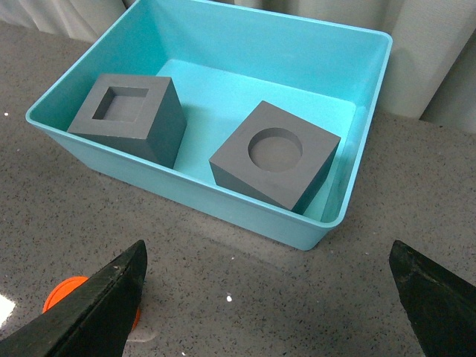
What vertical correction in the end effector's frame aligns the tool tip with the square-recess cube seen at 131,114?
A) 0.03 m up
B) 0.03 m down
B
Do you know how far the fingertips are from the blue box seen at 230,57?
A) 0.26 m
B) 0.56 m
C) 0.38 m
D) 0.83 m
C
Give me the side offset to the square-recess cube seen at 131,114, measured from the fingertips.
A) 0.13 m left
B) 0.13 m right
A
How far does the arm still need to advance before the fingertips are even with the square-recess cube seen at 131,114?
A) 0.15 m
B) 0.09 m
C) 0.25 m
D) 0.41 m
C
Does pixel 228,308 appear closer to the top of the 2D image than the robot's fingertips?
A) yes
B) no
B
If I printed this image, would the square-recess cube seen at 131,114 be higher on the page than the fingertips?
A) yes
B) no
A
